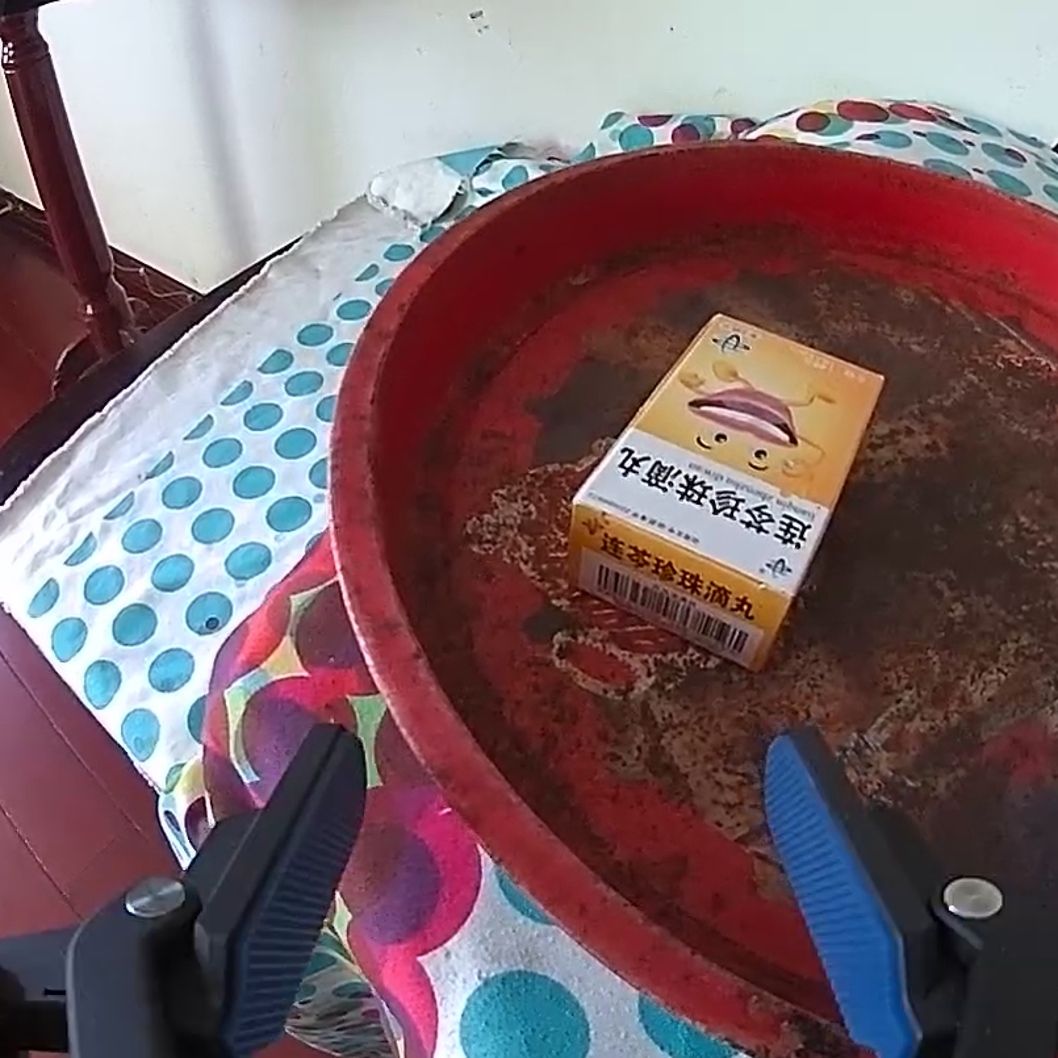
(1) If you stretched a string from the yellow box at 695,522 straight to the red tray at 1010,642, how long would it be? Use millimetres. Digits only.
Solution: 96
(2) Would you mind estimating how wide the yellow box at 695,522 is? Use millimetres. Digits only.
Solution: 51
